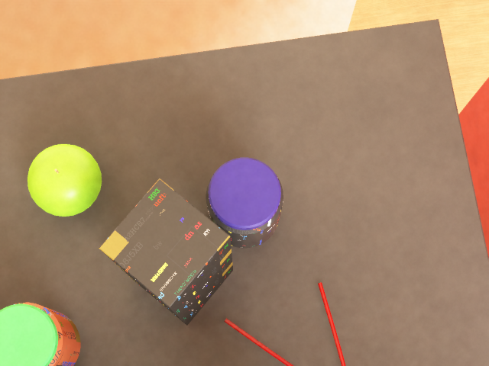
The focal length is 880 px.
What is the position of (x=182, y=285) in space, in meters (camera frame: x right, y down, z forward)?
(-0.050, 0.084, 0.718)

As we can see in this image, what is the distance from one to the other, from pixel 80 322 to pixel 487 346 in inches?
17.11

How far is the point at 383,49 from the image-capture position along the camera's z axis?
3.314 feet

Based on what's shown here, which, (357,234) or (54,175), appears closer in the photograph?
(54,175)

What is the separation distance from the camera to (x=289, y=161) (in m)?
0.980

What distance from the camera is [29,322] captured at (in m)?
0.821

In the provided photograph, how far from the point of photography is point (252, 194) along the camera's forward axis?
2.798ft

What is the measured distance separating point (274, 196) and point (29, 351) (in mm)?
273

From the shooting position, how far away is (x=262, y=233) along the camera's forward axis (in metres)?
0.887

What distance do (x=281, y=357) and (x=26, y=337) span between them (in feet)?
0.884

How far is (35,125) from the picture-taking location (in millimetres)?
989

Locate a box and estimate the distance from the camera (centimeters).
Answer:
[171,251], 72.4 centimeters

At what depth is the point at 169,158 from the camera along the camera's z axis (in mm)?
981

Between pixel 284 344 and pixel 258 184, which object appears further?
pixel 284 344

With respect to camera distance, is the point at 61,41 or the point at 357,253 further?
the point at 61,41

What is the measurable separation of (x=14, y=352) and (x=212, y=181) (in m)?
0.246

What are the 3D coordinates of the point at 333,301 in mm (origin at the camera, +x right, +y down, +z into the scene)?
(96, 128, 946)

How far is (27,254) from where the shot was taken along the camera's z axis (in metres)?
0.957
